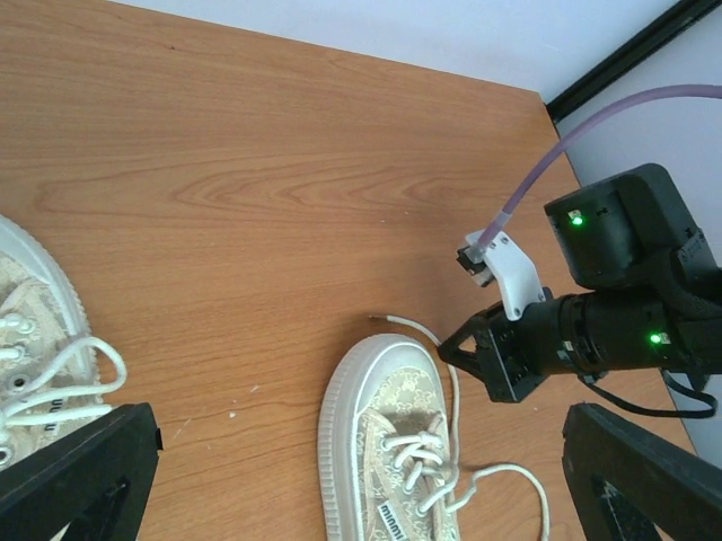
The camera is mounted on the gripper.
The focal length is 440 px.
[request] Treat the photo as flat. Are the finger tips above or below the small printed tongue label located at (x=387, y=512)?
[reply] The finger tips appear above the small printed tongue label located at (x=387, y=512) in the photo.
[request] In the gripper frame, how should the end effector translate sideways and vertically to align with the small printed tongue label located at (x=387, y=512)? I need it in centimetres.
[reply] To center the small printed tongue label located at (x=387, y=512) on the tool axis, the gripper moves 1.9 centimetres to the right and 19.2 centimetres down.
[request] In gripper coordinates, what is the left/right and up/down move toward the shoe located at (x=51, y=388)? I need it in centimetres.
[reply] The sideways and vertical offset from the gripper's axis to the shoe located at (x=51, y=388) is 16.2 centimetres to the left and 8.1 centimetres down.
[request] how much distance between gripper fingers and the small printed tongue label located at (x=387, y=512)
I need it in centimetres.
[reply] The small printed tongue label located at (x=387, y=512) is 22.8 centimetres away.
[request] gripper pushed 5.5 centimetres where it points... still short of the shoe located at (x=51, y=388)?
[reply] yes
